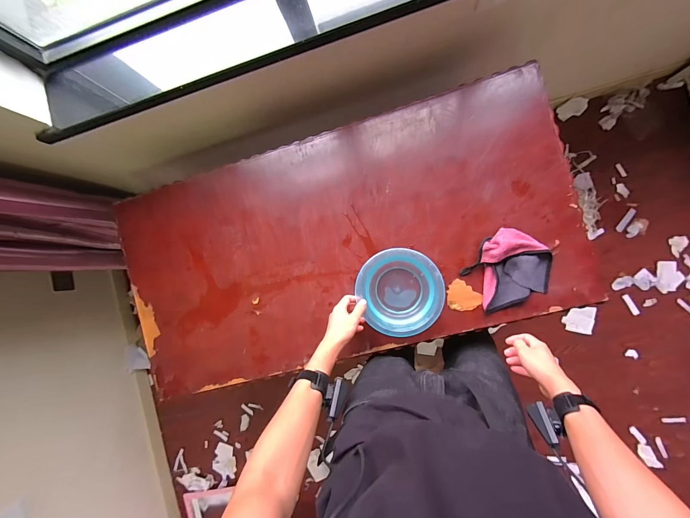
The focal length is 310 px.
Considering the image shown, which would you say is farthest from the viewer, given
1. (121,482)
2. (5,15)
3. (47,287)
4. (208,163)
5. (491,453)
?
(121,482)

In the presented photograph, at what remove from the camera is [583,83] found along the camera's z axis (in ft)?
4.367

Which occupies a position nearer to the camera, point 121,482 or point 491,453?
point 491,453

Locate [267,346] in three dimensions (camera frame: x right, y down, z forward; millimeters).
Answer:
(-209, 234, 825)

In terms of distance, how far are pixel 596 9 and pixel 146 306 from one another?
1.862 meters

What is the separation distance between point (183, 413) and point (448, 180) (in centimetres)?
176.5

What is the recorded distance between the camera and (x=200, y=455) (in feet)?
5.534

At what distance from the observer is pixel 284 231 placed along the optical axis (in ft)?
2.671

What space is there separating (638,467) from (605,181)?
1443mm

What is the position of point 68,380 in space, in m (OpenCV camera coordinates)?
(-1.241, 0.543, 1.376)

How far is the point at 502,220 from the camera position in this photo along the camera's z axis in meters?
0.740

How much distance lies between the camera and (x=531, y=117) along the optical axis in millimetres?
726

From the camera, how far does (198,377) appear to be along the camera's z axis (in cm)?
88.0

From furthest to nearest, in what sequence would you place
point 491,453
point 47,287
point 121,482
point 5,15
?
point 121,482
point 47,287
point 5,15
point 491,453

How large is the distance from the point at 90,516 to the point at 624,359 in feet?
8.091

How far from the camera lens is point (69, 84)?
2.228 feet

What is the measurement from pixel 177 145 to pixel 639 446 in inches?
86.32

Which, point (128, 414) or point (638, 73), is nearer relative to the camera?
point (638, 73)

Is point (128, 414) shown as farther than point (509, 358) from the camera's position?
Yes

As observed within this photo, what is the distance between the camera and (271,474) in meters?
0.406

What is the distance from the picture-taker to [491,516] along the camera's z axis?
0.258 meters

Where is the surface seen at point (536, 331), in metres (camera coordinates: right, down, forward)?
(0.878, 0.335, 1.409)

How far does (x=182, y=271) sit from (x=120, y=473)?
1.379m
